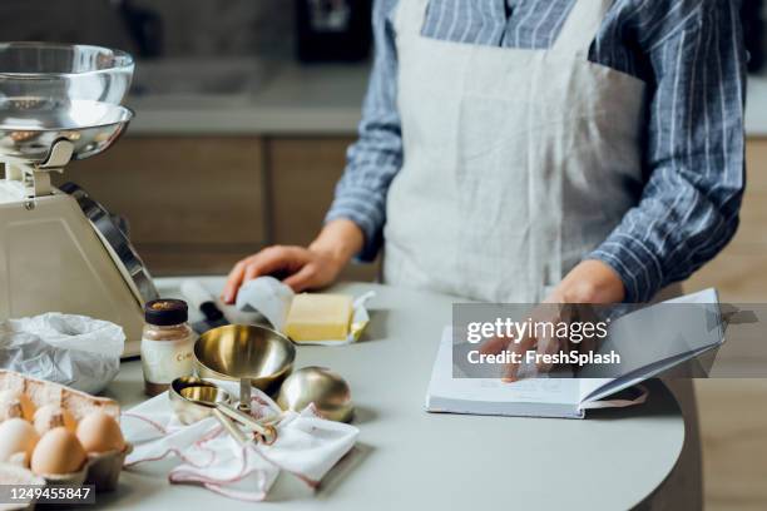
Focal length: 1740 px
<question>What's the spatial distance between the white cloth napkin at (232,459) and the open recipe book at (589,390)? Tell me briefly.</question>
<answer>About 39cm.</answer>
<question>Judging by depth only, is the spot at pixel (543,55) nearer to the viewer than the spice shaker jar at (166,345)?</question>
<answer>no</answer>
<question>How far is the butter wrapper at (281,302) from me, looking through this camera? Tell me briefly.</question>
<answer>Looks like 210cm.</answer>
